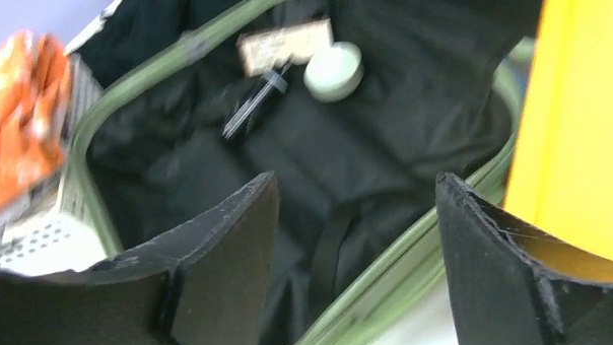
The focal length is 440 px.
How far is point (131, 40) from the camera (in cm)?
75.6
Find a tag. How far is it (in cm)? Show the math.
Location: (272, 48)
Endpoints: (240, 57), (331, 38)
Apparent size = √((331 - 240)² + (57 - 38)²) = 93 px
Real size ≈ 13.0 cm
Distance from the camera = focal length · real size / apparent size = 440 · 13.0 / 93 = 61.5 cm
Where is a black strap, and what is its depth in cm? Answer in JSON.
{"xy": [326, 256], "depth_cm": 41.8}
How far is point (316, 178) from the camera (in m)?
0.530
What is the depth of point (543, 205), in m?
0.229
